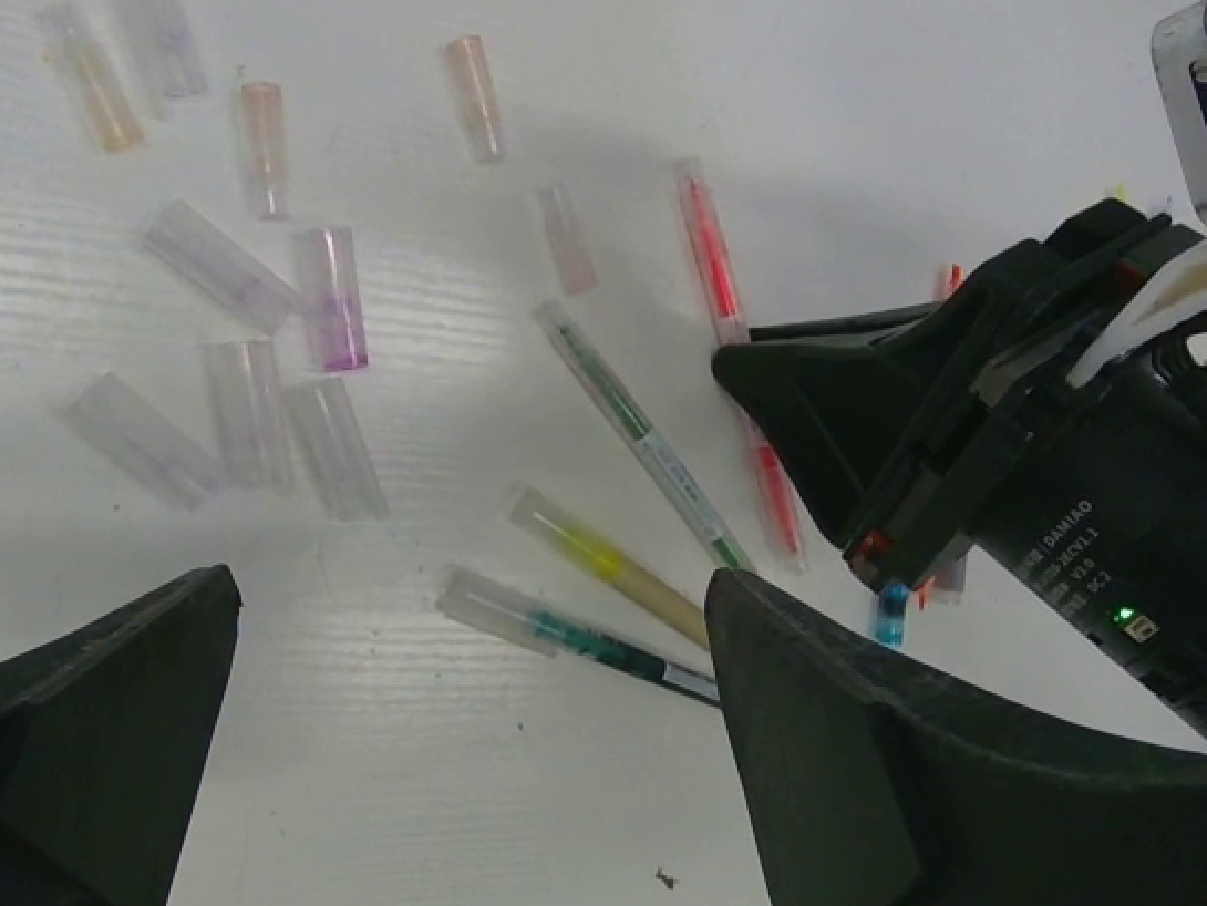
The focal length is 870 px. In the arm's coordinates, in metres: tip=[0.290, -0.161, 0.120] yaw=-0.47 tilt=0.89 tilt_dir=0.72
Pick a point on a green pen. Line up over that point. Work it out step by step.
Green pen: at (574, 346)
Going straight down, the gripper lands at: (326, 518)
Error right in the picture ≈ 0.079 m
Error up in the picture ≈ 0.050 m
Picture right, in the arm's axes = (cos(yaw), sin(yaw)) = (cos(-0.47), sin(-0.47)) = (0.892, -0.453)
Picture up, in the arm's axes = (-sin(yaw), cos(yaw)) = (0.453, 0.892)
Move = error right × picture right + error up × picture up = 0.079 × (0.892, -0.453) + 0.050 × (0.453, 0.892) = (0.093, 0.009) m
Target = tip + move = (0.290, -0.161) + (0.093, 0.009) = (0.383, -0.152) m
Distance to move = √(0.093² + 0.009²) = 0.093 m
Lined up before moving (within 0.02 m)? 0.093 ≥ 0.02, so no
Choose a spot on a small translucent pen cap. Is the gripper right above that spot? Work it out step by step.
Small translucent pen cap: at (470, 78)
Going straight down, the gripper lands at: (326, 518)
Error right in the picture ≈ 0.043 m
Error up in the picture ≈ 0.126 m
Picture right, in the arm's axes = (cos(yaw), sin(yaw)) = (cos(-0.47), sin(-0.47)) = (0.892, -0.453)
Picture up, in the arm's axes = (-sin(yaw), cos(yaw)) = (0.453, 0.892)
Move = error right × picture right + error up × picture up = 0.043 × (0.892, -0.453) + 0.126 × (0.453, 0.892) = (0.095, 0.093) m
Target = tip + move = (0.290, -0.161) + (0.095, 0.093) = (0.385, -0.068) m
Distance to move = √(0.095² + 0.093²) = 0.133 m
Lined up (within 0.02 m)? 0.133 ≥ 0.02, so no
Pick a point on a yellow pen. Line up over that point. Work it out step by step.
Yellow pen: at (534, 512)
Going straight down, the gripper lands at: (326, 518)
Error right in the picture ≈ 0.066 m
Error up in the picture ≈ -0.002 m
Picture right, in the arm's axes = (cos(yaw), sin(yaw)) = (cos(-0.47), sin(-0.47)) = (0.892, -0.453)
Picture up, in the arm's axes = (-sin(yaw), cos(yaw)) = (0.453, 0.892)
Move = error right × picture right + error up × picture up = 0.066 × (0.892, -0.453) + (-0.002) × (0.453, 0.892) = (0.058, -0.032) m
Target = tip + move = (0.290, -0.161) + (0.058, -0.032) = (0.348, -0.193) m
Distance to move = √(0.058² + (-0.032)²) = 0.066 m
Lined up before moving (within 0.02 m)? 0.066 ≥ 0.02, so no
